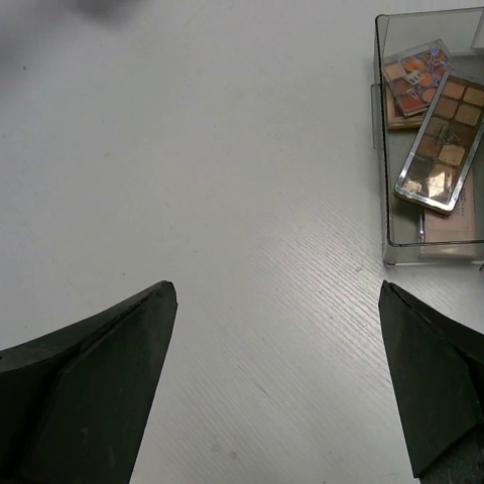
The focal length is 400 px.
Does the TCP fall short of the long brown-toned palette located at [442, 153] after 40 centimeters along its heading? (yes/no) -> no
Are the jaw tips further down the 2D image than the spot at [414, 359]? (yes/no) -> No.
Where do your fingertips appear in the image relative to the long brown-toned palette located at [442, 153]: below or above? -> The fingertips appear below the long brown-toned palette located at [442, 153] in the image.
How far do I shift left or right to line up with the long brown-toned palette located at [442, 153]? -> Roughly 132 millimeters to the right.
